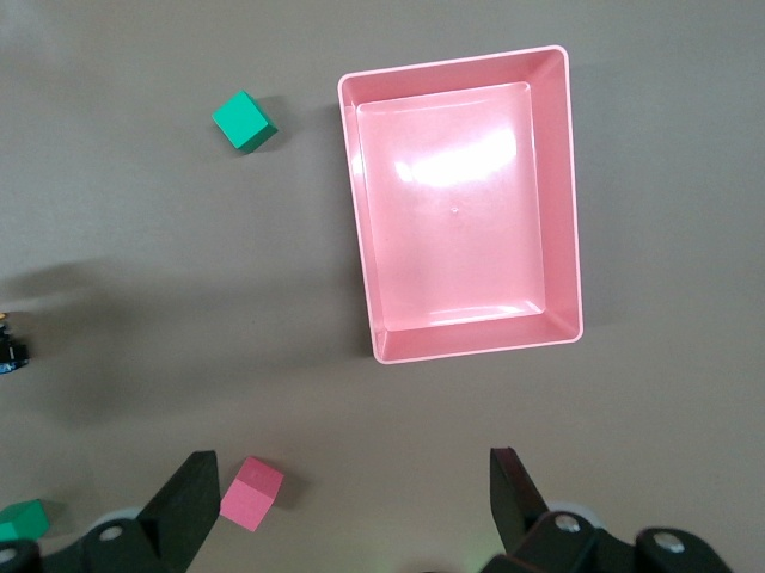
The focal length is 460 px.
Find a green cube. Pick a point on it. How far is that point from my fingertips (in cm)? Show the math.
Where the fingertips would meet: at (354, 456), depth ≈ 16.4 cm
Green cube: at (245, 124), depth ≈ 53.6 cm
Forward = object depth - fingertip depth = 53.6 - 16.4 = 37.2 cm
Right of the fingertips ≈ -15.2 cm
Down from the fingertips ≈ -25.0 cm
Distance = sqrt(forward^2 + right^2 + down^2) = sqrt(37.2^2 + (-15.2)^2 + (-25.0)^2) = 47.3 cm
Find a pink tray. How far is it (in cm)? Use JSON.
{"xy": [460, 148], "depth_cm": 58.1}
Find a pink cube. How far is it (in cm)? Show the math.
Pixel: (248, 500)
Opposite edges: (233, 483), (270, 504)
Span in the image = sqrt((270 - 233)^2 + (504 - 483)^2) = 43 px
Real span ≈ 5.8 cm
Distance = focal length * real span / span in the image = 460 * 5.8 / 43 = 62.0 cm
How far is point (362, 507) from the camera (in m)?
0.681
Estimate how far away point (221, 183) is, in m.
0.598
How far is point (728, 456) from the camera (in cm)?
65.1
